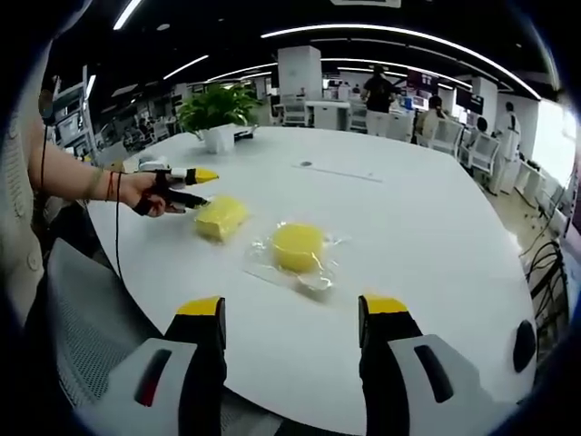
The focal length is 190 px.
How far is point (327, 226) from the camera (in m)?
0.372
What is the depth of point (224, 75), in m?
4.625
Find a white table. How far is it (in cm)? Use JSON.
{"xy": [427, 227], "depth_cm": 34.5}
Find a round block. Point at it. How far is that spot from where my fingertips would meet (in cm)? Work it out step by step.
Where the fingertips would meet: pixel (307, 293), depth ≈ 12.8 cm
Round block: pixel (299, 247), depth ≈ 28.3 cm
Ahead = object depth − fingertip depth = 28.3 − 12.8 = 15.5 cm
Right of the fingertips ≈ -0.1 cm
Down from the fingertips ≈ -0.7 cm
Total distance = √(ahead² + right² + down²) = √(15.5² + (-0.1)² + (-0.7)²) = 15.5 cm
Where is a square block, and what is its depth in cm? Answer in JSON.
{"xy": [221, 215], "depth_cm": 35.3}
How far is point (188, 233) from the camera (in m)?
0.375
